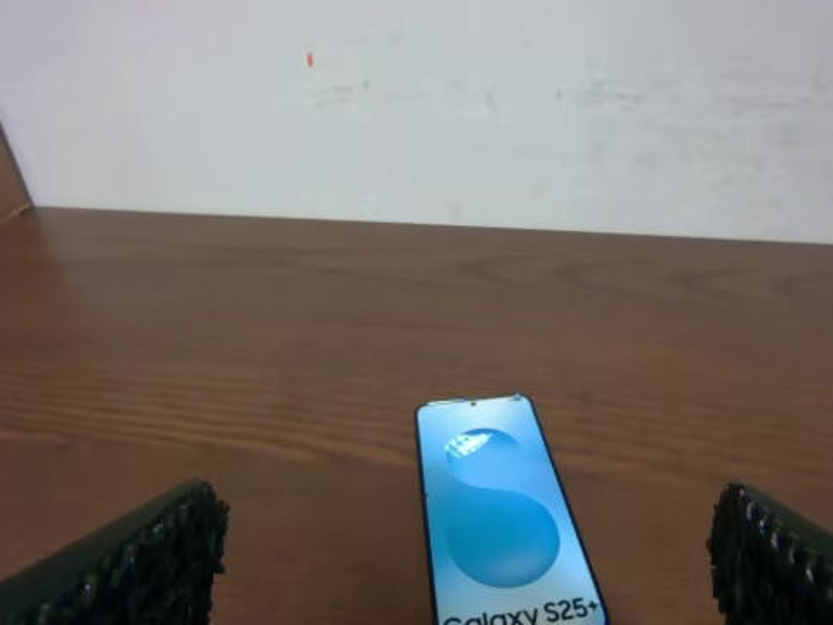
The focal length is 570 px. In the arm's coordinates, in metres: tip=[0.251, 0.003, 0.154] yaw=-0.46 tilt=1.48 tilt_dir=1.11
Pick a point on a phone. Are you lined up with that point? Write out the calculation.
Phone: at (502, 514)
Where the gripper would land, going straight down: below the image
Offset right in the image ≈ 0.020 m
Offset up in the image ≈ 0.128 m
Image right, in the arm's axes = (cos(yaw), sin(yaw)) = (cos(-0.46), sin(-0.46)) = (0.896, -0.444)
Image up, in the arm's axes = (-sin(yaw), cos(yaw)) = (0.444, 0.896)
Move = offset right * image right + offset up * image up = 0.020 * (0.896, -0.444) + 0.128 * (0.444, 0.896) = (0.075, 0.106) m
Goal = tip + move = (0.251, 0.003) + (0.075, 0.106) = (0.326, 0.109) m
Distance to move = sqrt(0.075^2 + 0.106^2) = 0.130 m
Lined up (within 0.02 m)? 0.130 >= 0.02, so no
